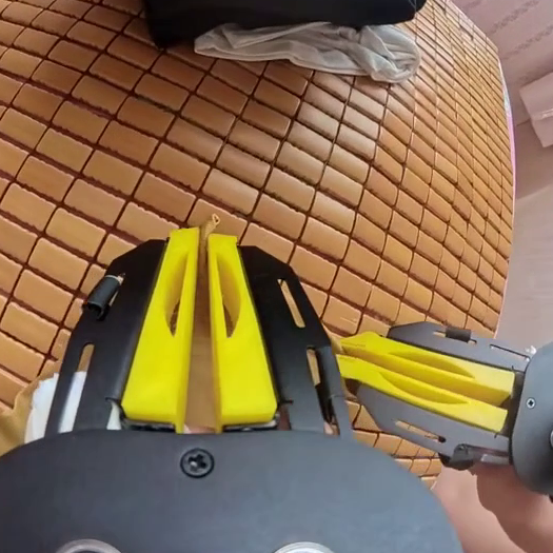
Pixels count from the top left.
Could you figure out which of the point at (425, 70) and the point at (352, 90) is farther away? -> point at (425, 70)
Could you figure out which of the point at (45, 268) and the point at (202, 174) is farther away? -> point at (202, 174)
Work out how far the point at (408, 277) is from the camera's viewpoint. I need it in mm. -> 243
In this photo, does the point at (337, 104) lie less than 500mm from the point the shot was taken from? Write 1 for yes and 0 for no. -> 1
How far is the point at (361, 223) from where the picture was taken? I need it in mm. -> 221
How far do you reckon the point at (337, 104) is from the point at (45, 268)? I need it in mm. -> 243
